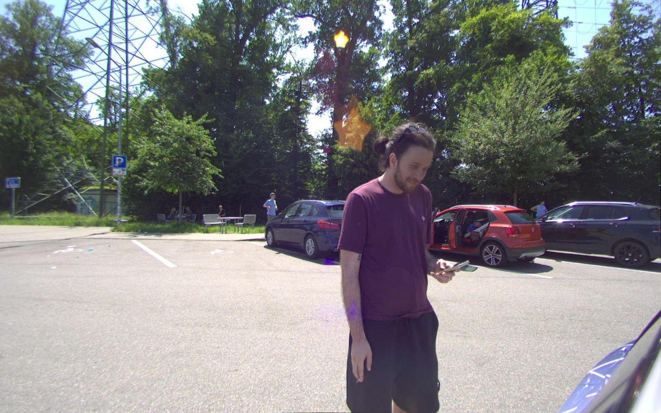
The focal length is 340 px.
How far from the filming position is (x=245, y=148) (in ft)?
87.6

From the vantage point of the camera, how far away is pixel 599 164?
19.7 metres

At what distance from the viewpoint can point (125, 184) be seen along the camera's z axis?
29.9 meters

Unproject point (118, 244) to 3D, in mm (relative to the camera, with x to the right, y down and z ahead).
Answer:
(-7190, 1414, 11850)

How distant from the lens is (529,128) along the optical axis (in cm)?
1731

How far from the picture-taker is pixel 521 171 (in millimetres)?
18367

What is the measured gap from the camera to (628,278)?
693cm

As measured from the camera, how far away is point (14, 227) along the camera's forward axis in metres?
18.5

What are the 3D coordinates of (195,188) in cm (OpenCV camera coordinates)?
(-679, -72, 1780)

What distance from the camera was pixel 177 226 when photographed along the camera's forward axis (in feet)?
59.5

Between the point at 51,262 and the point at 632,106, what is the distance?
3220 centimetres

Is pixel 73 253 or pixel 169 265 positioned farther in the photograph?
pixel 73 253

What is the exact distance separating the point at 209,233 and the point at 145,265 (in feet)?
27.1

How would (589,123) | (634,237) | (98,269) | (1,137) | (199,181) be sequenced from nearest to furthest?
1. (98,269)
2. (634,237)
3. (199,181)
4. (589,123)
5. (1,137)

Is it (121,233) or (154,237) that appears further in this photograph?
(121,233)

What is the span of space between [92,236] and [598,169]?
2595 centimetres

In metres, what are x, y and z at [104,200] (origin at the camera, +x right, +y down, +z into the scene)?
(-24.13, -0.19, 37.29)

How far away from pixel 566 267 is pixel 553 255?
181 cm

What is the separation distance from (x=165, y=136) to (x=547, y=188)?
20.3m

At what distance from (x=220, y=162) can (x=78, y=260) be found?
2123cm

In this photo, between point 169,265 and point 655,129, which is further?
point 655,129

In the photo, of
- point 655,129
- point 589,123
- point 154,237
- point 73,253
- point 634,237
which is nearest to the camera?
point 634,237

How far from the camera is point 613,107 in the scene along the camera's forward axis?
2078 cm
